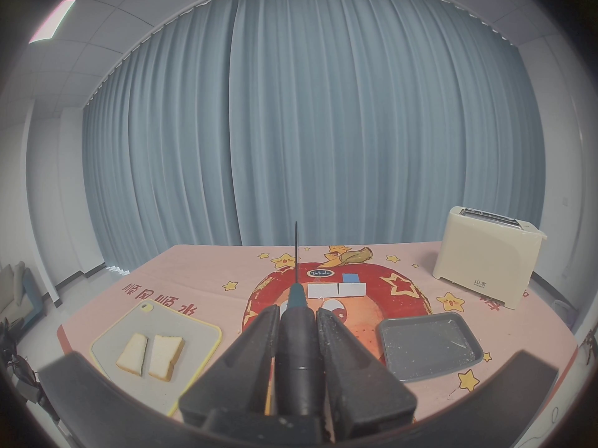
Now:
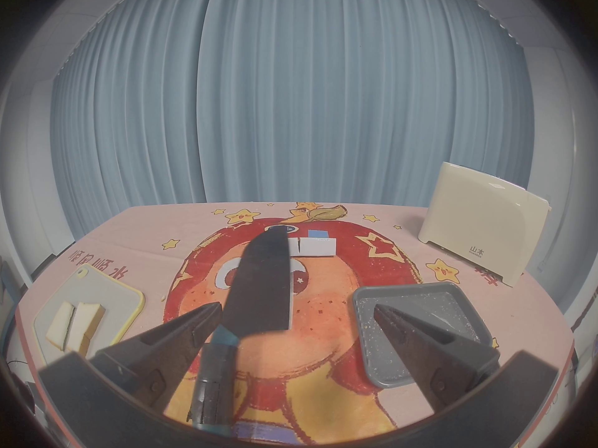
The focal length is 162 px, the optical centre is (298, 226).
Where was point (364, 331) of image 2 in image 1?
[387, 349]
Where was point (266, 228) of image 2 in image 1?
[308, 273]
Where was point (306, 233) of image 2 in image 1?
[341, 277]
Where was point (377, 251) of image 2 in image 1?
[398, 289]
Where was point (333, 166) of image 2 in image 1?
[356, 204]
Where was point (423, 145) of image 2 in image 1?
[438, 175]
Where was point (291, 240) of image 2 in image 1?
[331, 284]
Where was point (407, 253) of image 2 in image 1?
[421, 289]
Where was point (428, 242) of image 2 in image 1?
[440, 278]
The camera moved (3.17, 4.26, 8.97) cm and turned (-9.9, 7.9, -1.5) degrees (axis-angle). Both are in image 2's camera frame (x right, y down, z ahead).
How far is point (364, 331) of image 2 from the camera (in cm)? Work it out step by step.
In image 1: (387, 349)
Lens distortion: too large to triangulate
Estimated depth ≈ 13.2 cm
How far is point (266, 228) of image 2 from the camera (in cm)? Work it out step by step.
In image 1: (308, 273)
Lens distortion: small
Without the rotation = (308, 273) rotated by (9.9, -7.9, 1.5) degrees = (285, 244)
Disparity in x = 285 − 266 = 19 px
Pixels from centre = 285 − 298 = -13 px
Depth = (focal length × move right − pixels from centre × move ahead) ÷ disparity = (162 × 3.17 − (-13) × 8.97) ÷ 19 = (513.54 − (-116.61)) ÷ 19 = 630.15 ÷ 19 = 33.2 cm
